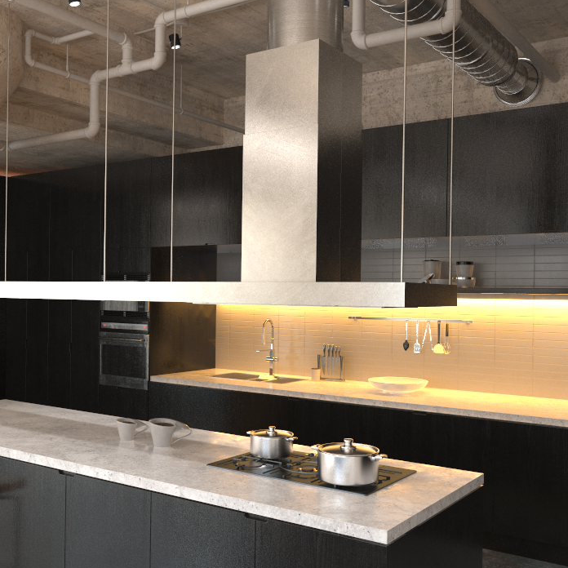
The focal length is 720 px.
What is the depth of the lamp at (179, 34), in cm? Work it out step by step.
Edge pixels: (182, 18), (172, 49)
True size ≈ 23.9 cm
Size in the image = √((182 - 172)² + (49 - 18)²) = 33 px
Distance from the camera = focal length × true size / size in the image = 720 × 23.9 / 33 = 521.5 cm
